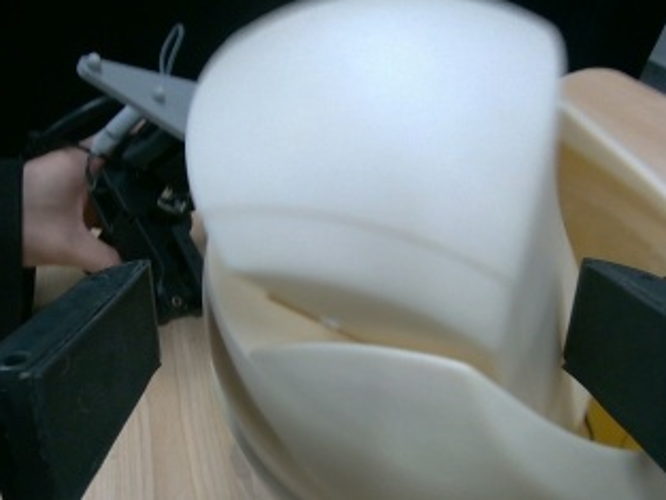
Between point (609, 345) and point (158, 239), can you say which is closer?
point (609, 345)

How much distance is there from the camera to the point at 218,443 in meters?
0.240

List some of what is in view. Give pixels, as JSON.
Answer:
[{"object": "domed lid", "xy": [373, 175]}]

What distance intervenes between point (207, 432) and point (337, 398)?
0.649 feet

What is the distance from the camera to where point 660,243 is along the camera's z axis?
0.123 metres

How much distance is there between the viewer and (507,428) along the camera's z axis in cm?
6.8

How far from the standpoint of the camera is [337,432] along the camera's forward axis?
76 mm

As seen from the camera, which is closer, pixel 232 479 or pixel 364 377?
pixel 364 377

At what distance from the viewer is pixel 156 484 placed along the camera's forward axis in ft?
0.750

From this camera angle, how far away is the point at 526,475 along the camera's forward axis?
2.74 inches

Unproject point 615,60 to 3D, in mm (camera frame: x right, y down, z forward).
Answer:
(785, -526, 1290)

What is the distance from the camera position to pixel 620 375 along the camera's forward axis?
8.0 cm

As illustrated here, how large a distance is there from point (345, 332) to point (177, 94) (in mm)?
197

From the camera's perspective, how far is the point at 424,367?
2.66 inches

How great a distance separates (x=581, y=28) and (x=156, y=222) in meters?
1.439

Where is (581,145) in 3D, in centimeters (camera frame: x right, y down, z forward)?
(7.2, -3.0, 13.4)

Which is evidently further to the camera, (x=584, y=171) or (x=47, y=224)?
(x=47, y=224)
